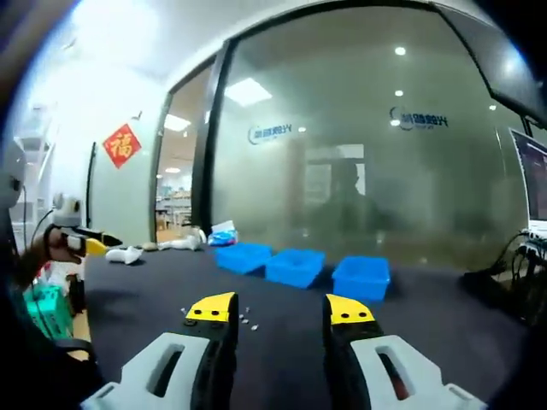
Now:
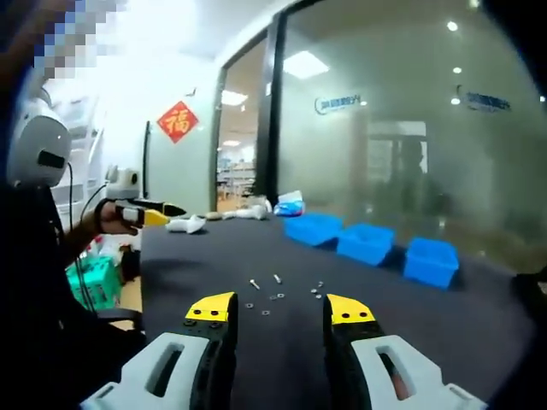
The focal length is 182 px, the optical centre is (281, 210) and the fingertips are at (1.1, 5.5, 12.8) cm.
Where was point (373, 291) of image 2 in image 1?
[302, 312]
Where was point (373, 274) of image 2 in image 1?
[303, 296]
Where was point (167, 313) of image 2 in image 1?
[116, 343]
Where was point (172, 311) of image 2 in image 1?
[119, 341]
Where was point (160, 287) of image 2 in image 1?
[105, 318]
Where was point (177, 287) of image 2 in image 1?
[121, 317]
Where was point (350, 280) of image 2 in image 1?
[279, 303]
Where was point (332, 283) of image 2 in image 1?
[259, 307]
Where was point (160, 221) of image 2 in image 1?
[100, 251]
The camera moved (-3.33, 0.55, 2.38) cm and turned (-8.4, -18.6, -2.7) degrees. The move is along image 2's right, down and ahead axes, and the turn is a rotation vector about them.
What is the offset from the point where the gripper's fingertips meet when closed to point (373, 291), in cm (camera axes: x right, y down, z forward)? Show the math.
Match in image 1: (302, 312)
Lens distortion: too large to triangulate
Depth by eye ≈ 25.7 cm
Right of the camera ≈ 15.6 cm
Down from the camera ≈ 13.7 cm
Offset = (right, down, depth) - fingertips = (15.6, 13.7, 25.7) - (1.1, 5.5, 12.8) = (14.5, 8.2, 12.9) cm
Would closing now pinch that exact spot? no
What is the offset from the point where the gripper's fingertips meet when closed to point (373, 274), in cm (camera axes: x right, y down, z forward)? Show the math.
Match in image 1: (303, 296)
Lens distortion: too large to triangulate
Depth by eye ≈ 31.3 cm
Right of the camera ≈ 18.3 cm
Down from the camera ≈ 12.7 cm
Offset = (right, down, depth) - fingertips = (18.3, 12.7, 31.3) - (1.1, 5.5, 12.8) = (17.2, 7.2, 18.5) cm
Would closing now pinch that exact spot? no
